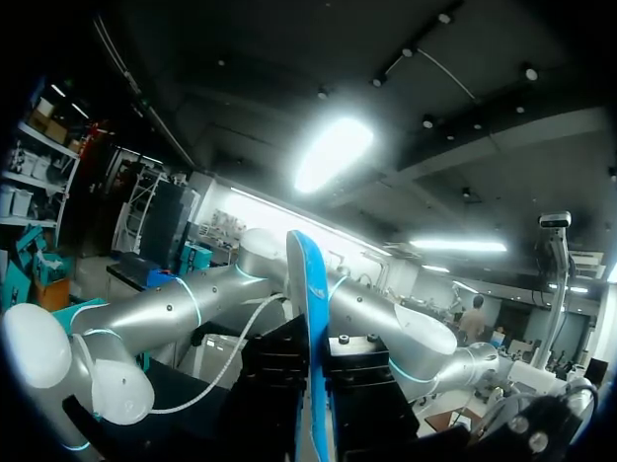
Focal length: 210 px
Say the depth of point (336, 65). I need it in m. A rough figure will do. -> I'd estimate 1.32m.
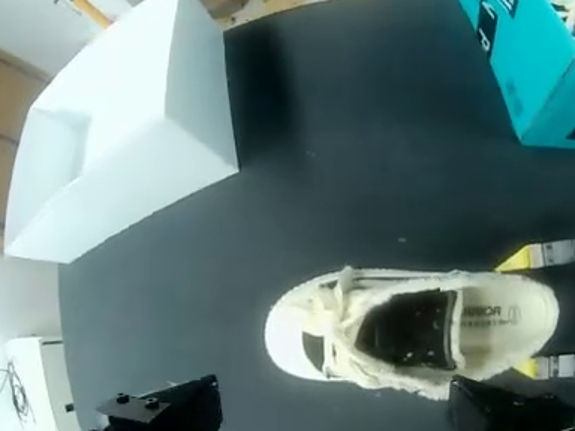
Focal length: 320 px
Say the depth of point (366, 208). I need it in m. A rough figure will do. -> I'd estimate 0.31m.
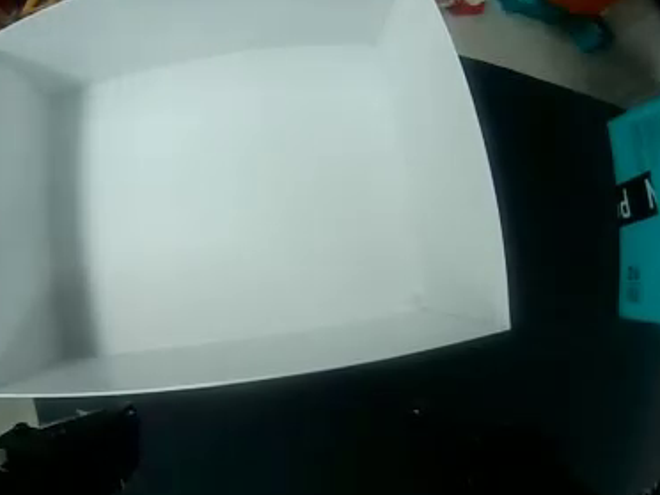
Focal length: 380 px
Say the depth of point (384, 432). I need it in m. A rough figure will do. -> I'd estimate 0.35m.
